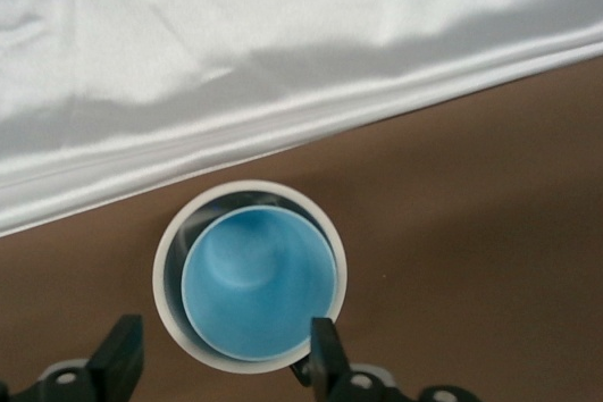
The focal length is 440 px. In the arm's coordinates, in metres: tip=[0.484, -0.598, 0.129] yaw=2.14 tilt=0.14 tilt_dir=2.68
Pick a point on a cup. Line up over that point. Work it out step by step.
Cup: pixel (256, 282)
Going straight down, the gripper lands at: (218, 289)
Gap right in the picture ≈ 0.023 m
Gap up in the picture ≈ -0.001 m
Picture right, in the arm's axes = (cos(yaw), sin(yaw)) = (cos(2.14), sin(2.14)) = (-0.539, 0.842)
Picture up, in the arm's axes = (-sin(yaw), cos(yaw)) = (-0.842, -0.539)
Move = gap right · picture right + gap up · picture up = 0.023 · (-0.539, 0.842) + (-0.001) · (-0.842, -0.539) = (-0.012, 0.020) m
Goal = tip + move = (0.484, -0.598) + (-0.012, 0.020) = (0.472, -0.578) m
Distance to move = √((-0.012)² + 0.020²) = 0.023 m
Already lined up (within 0.02 m)? 0.023 ≥ 0.02, so no
